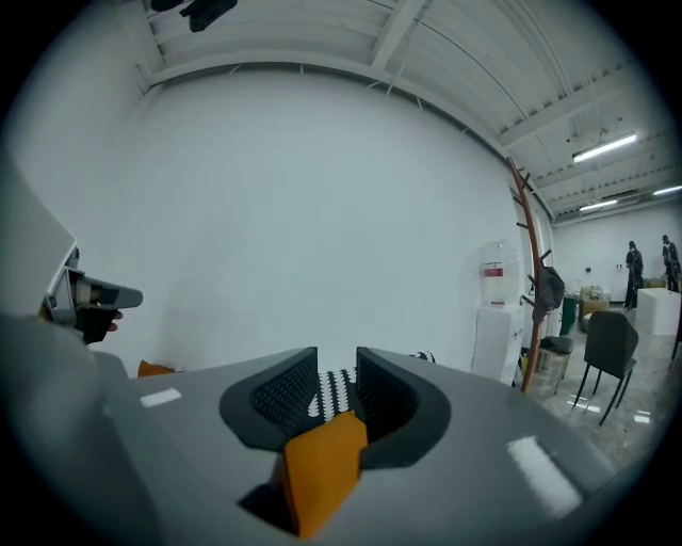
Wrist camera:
By what amount is pixel (471, 199) deeper than pixel (218, 196)? Tell me briefly. Answer: 46 cm, approximately.
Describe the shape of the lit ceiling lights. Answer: Long, thin and straight
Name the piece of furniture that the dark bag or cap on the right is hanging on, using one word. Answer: Rack
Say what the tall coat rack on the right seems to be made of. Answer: The coat rack seems to be made of brown wood.
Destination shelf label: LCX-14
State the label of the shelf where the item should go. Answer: The item should go to the shelf labelled LCX-14.
From where this photo was taken, how far away is pixel (230, 178)? Tell me briefly. Answer: I'd estimate 63 cm.
Compute the norm of the vector from the white wall located at (321, 214) to the spot located at (338, 391). Tell me briefly. Answer: Approximately 81 cm.
Looking at this photo, what's the depth of the spot located at (338, 391)? Tell me briefly. Answer: The depth is 61 cm.
